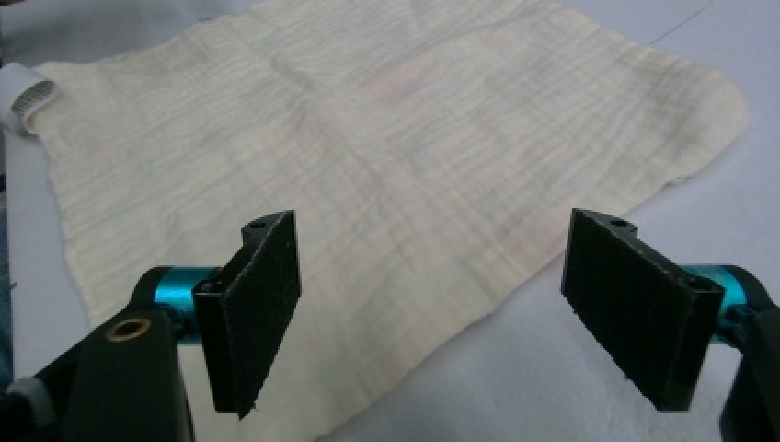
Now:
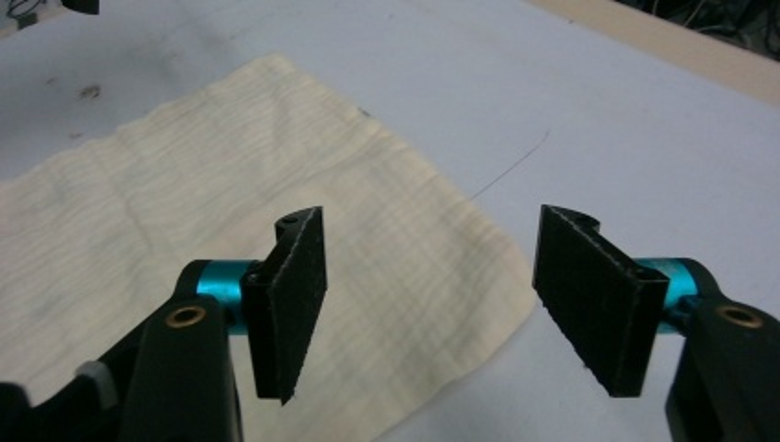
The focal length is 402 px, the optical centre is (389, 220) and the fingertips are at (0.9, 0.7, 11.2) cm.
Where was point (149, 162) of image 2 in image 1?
[288, 31]
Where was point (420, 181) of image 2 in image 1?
[585, 32]
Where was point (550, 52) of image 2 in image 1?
out of view
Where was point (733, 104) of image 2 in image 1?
out of view
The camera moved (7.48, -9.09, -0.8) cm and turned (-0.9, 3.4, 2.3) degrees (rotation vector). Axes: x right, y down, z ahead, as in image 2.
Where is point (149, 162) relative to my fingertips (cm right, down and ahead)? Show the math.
Match in image 1: (288, 31)
Lens distortion: small
Without the rotation = (288, 31) rotated by (0.9, -3.4, -2.3) degrees = (253, 25)
Shift in y = 25 - 162 = -137 px
Pixels from centre = 25 - 220 = -195 px
Depth = (focal length · move down - pixels from centre · move ahead) / shift = (402 · (-9.09) - (-195) · (-0.8)) / (-137) = (-3654.18 - 156) / (-137) = -3810.18 / (-137) = 27.8 cm
Right of the camera ≈ -16.8 cm
Down from the camera ≈ -4.0 cm
Offset = (right, down, depth) - fingertips = (-16.8, -4.0, 27.8) - (0.9, 0.7, 11.2) = (-17.7, -4.7, 16.6) cm
Is that point where the fingertips would close? no
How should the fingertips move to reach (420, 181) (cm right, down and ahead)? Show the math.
Match in image 1: (585, 32)
Lens distortion: small
Without the rotation = (585, 32) rotated by (0.9, -3.4, -2.3) degrees = (550, 22)
Shift in y = 22 - 181 = -159 px
Pixels from centre = 22 - 220 = -198 px
Depth = (focal length · move down - pixels from centre · move ahead) / shift = (402 · (-9.09) - (-198) · (-0.8)) / (-159) = (-3654.18 - 158.4) / (-159) = -3812.58 / (-159) = 24.0 cm
Right of the camera = (x - centre x) · depth / focal length = (420 - 389) · 24.0 / 402 = 1.9 cm
Down from the camera = (y - centre y) · depth / focal length = (181 - 220) · 24.0 / 402 = -2.3 cm
Offset = (right, down, depth) - fingertips = (1.9, -2.3, 24.0) - (0.9, 0.7, 11.2) = (1.0, -3.0, 12.8) cm
Is that point where the fingertips would close? no
